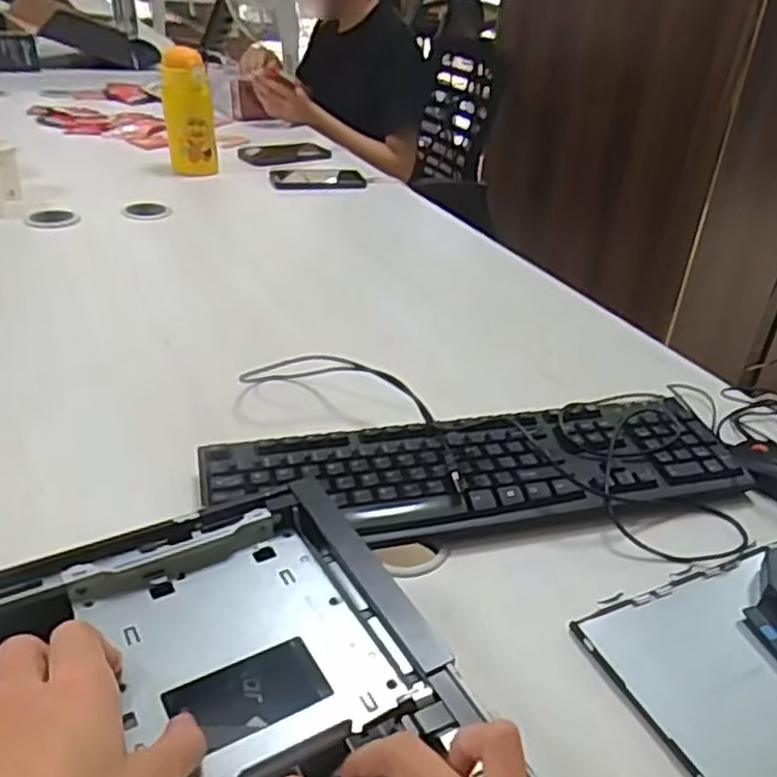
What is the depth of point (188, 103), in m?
1.153
